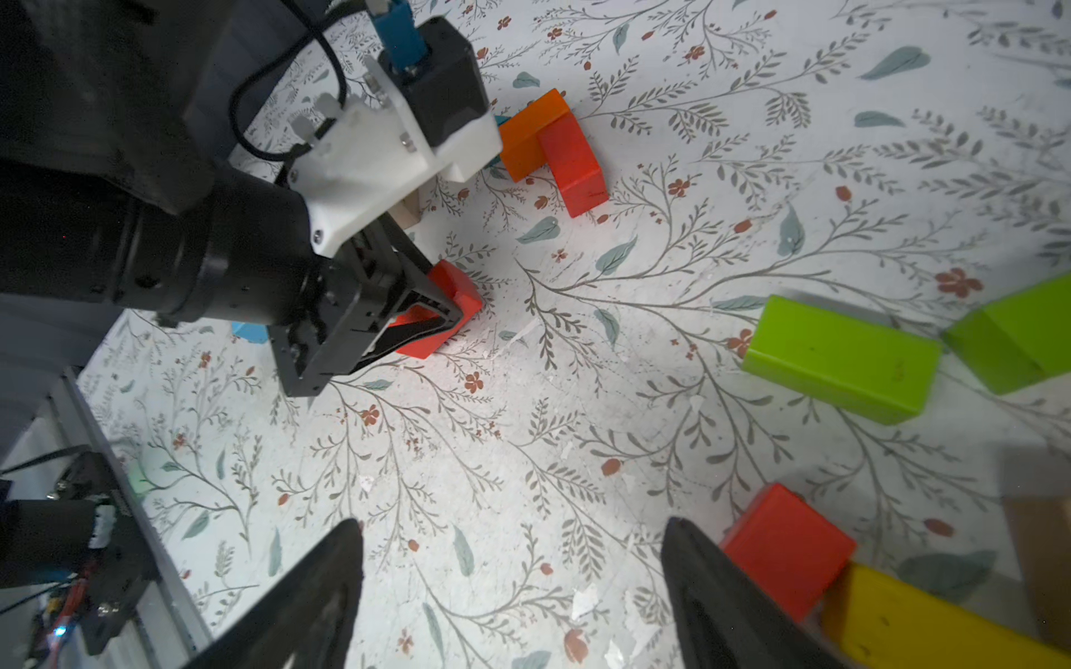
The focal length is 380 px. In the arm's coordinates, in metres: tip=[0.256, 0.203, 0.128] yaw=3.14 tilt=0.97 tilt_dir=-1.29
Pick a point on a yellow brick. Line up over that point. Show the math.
Yellow brick: pixel (928, 626)
Where the gripper would land: (607, 533)
Gap right in the image: about 0.108 m
Gap up in the image: about -0.024 m
Image right, in the arm's axes = (cos(yaw), sin(yaw)) = (cos(3.14), sin(3.14)) = (-1.000, 0.002)
Image up, in the arm's axes = (-sin(yaw), cos(yaw)) = (-0.002, -1.000)
Move = gap right * image right + gap up * image up = 0.108 * (-1.000, 0.002) + (-0.024) * (-0.002, -1.000) = (-0.108, 0.024) m
Goal = tip + move = (0.256, 0.203) + (-0.108, 0.024) = (0.148, 0.227) m
Length of the move = sqrt((-0.108)^2 + 0.024^2) = 0.111 m
Lined up before moving (within 0.02 m)? 0.111 >= 0.02, so no
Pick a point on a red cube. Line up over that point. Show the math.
Red cube: pixel (789, 545)
Where the gripper would land: (607, 533)
Gap right in the image: about 0.075 m
Gap up in the image: about -0.003 m
Image right, in the arm's axes = (cos(yaw), sin(yaw)) = (cos(3.14), sin(3.14)) = (-1.000, 0.002)
Image up, in the arm's axes = (-sin(yaw), cos(yaw)) = (-0.002, -1.000)
Move = gap right * image right + gap up * image up = 0.075 * (-1.000, 0.002) + (-0.003) * (-0.002, -1.000) = (-0.075, 0.003) m
Goal = tip + move = (0.256, 0.203) + (-0.075, 0.003) = (0.181, 0.206) m
Length of the move = sqrt((-0.075)^2 + 0.003^2) = 0.075 m
Lined up before moving (within 0.02 m)? 0.075 >= 0.02, so no
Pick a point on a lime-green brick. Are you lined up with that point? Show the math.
Lime-green brick: pixel (841, 360)
Where the gripper would land: (607, 533)
Gap right in the image: about 0.110 m
Gap up in the image: about 0.062 m
Image right, in the arm's axes = (cos(yaw), sin(yaw)) = (cos(3.14), sin(3.14)) = (-1.000, 0.002)
Image up, in the arm's axes = (-sin(yaw), cos(yaw)) = (-0.002, -1.000)
Move = gap right * image right + gap up * image up = 0.110 * (-1.000, 0.002) + 0.062 * (-0.002, -1.000) = (-0.110, -0.062) m
Goal = tip + move = (0.256, 0.203) + (-0.110, -0.062) = (0.146, 0.141) m
Length of the move = sqrt((-0.110)^2 + (-0.062)^2) = 0.126 m
Lined up (within 0.02 m)? 0.126 >= 0.02, so no
